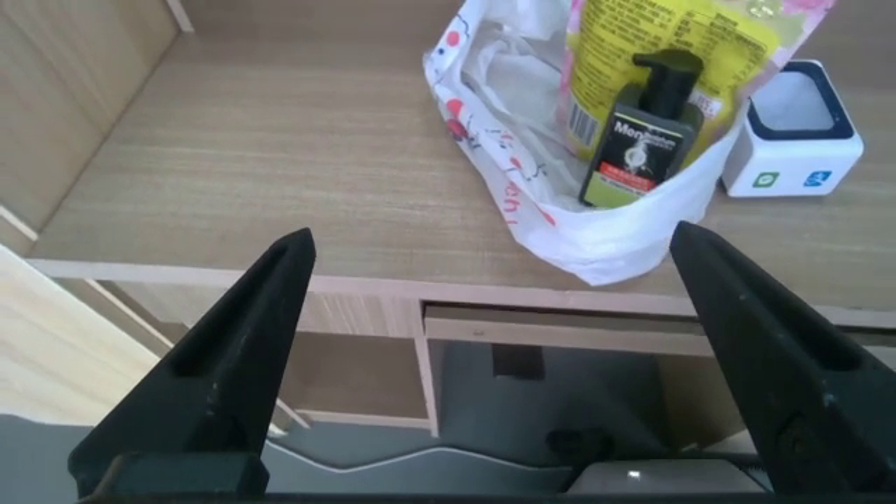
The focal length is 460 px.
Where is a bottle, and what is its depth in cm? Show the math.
Pixel: (654, 123)
Opposite edges: (608, 116), (689, 150)
Span in the image = √((689 - 608)² + (150 - 116)²) = 88 px
Physical span ≈ 6.2 cm
Distance = focal length × physical span / span in the image = 460 × 6.2 / 88 = 32.4 cm
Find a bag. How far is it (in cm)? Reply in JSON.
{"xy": [493, 63], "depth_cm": 50.2}
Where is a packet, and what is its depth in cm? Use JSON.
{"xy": [745, 34], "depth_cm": 29.3}
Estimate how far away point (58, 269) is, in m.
0.379
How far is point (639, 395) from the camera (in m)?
1.042
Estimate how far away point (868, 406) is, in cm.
7.1
